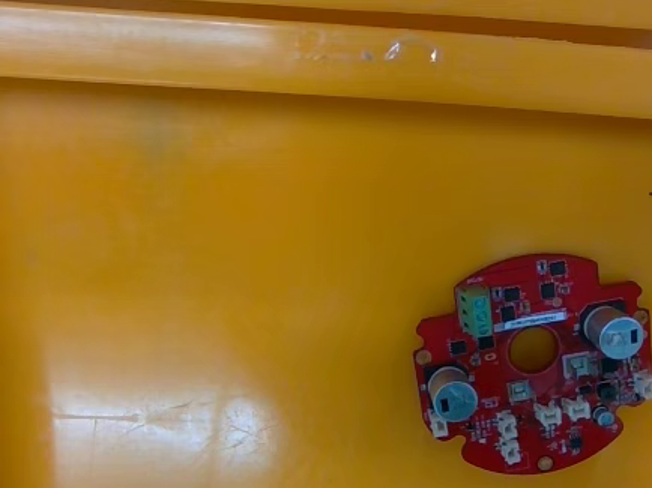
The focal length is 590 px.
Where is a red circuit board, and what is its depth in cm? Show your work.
Position in the image: (517, 295)
Endpoints: (417, 372), (650, 355)
Apparent size = √((650 - 417)² + (372 - 355)²) = 234 px
True size ≈ 9.1 cm
Distance = focal length × true size / apparent size = 590 × 9.1 / 234 = 22.9 cm
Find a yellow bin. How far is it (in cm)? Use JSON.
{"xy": [239, 128], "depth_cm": 19.8}
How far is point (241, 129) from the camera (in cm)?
19.8
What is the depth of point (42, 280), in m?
0.217
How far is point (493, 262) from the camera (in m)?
0.221
